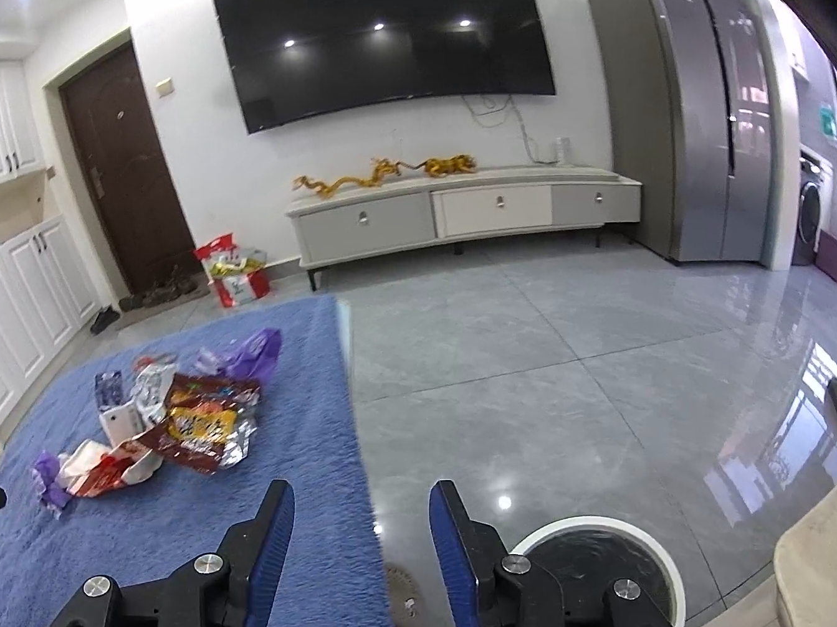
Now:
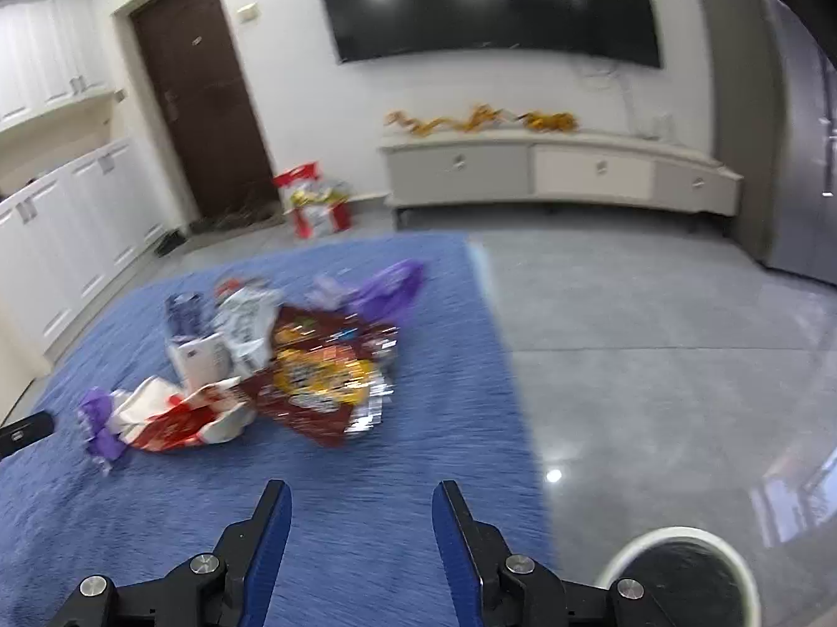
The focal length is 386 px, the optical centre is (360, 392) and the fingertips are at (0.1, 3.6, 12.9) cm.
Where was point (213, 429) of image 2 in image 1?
[131, 473]
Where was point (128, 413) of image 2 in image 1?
[71, 468]
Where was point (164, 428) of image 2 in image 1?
[99, 479]
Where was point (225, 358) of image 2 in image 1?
[139, 419]
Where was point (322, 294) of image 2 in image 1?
[204, 363]
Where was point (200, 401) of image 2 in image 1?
[122, 454]
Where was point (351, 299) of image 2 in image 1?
[227, 365]
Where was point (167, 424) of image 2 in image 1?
[101, 476]
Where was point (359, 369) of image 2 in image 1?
[228, 417]
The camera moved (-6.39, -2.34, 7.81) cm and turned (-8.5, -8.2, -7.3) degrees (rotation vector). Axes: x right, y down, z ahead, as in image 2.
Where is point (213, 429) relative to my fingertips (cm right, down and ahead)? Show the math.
In image 1: (131, 473)
Lens distortion: too large to triangulate
Estimated depth ≈ 24.4 cm
Right of the camera ≈ -9.8 cm
Down from the camera ≈ 2.5 cm
Offset = (right, down, depth) − fingertips = (-9.8, 2.5, 24.4) − (0.1, 3.6, 12.9) = (-9.9, -1.1, 11.5) cm
If I closed now, would that point be between the fingertips? no
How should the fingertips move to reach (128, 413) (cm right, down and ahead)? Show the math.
In image 1: (71, 468)
Lens distortion: too large to triangulate
Estimated depth ≈ 28.0 cm
Right of the camera ≈ -19.4 cm
Down from the camera ≈ 1.7 cm
Offset = (right, down, depth) − fingertips = (-19.4, 1.7, 28.0) − (0.1, 3.6, 12.9) = (-19.5, -1.9, 15.1) cm
If I closed now, would that point be between the fingertips? no
